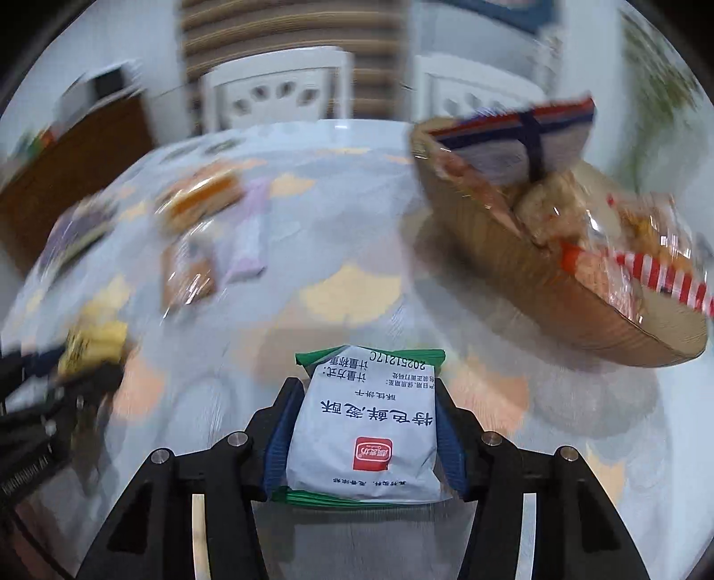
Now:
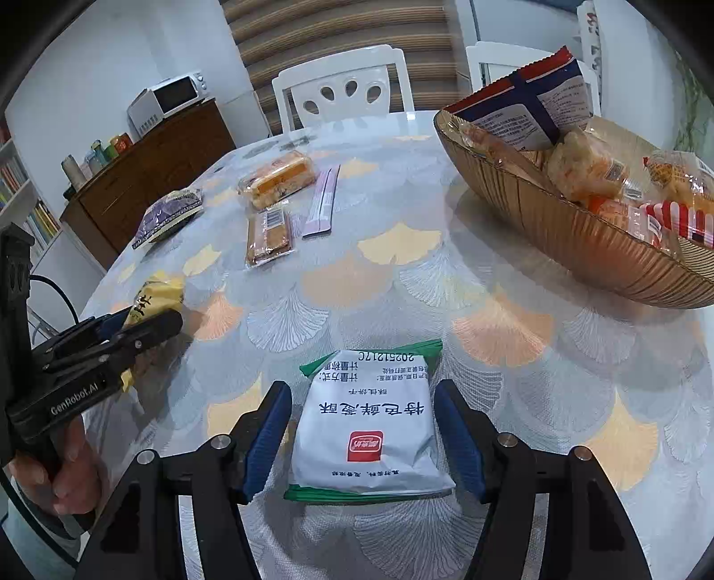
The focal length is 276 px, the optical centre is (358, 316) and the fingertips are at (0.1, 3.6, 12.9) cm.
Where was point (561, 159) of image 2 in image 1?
[539, 201]
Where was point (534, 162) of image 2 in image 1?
[506, 200]
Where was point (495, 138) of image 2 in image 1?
[477, 173]
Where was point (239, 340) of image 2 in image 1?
[169, 423]
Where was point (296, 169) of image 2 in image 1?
[222, 184]
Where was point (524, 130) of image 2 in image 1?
[511, 169]
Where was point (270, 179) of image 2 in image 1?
[193, 194]
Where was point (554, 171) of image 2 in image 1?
[528, 213]
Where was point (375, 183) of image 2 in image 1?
[313, 207]
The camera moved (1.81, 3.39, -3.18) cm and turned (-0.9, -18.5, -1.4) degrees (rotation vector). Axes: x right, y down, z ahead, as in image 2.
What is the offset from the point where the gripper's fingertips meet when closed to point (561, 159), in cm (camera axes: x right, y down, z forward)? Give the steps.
Same point in image 1: (539, 201)
Lens distortion: too large to triangulate
Estimated depth: about 12.1 cm
Right of the camera: about 13.2 cm
Down from the camera: about -10.3 cm
Offset = (right, down, depth) - fingertips = (13.2, -10.3, 12.1) - (0.1, 3.6, 12.9) = (13.1, -13.9, -0.8) cm
Between the fingers? no
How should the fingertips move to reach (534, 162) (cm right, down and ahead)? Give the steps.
Same point in image 1: (506, 200)
Lens distortion: too large to triangulate
Estimated depth: about 13.7 cm
Right of the camera: about 11.9 cm
Down from the camera: about -10.4 cm
Offset = (right, down, depth) - fingertips = (11.9, -10.4, 13.7) - (0.1, 3.6, 12.9) = (11.8, -14.0, 0.8) cm
Between the fingers? no
